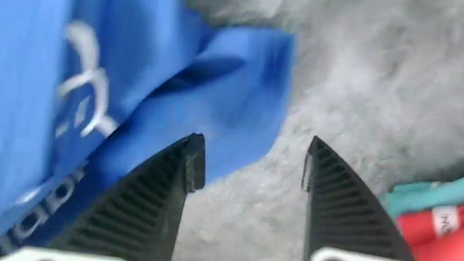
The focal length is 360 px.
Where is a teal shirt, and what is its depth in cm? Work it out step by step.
Pixel: (435, 200)
Edge pixels: (429, 182), (435, 207)
Size in the image = sqrt((435 - 429)**2 + (207 - 182)**2) = 26 px
Actual size ~ 1.4 cm
Depth = focal length * actual size / size in the image = 360 * 1.4 / 26 = 19.4 cm
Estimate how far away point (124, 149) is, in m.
0.17
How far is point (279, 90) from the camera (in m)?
0.17
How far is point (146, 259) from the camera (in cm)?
8.0
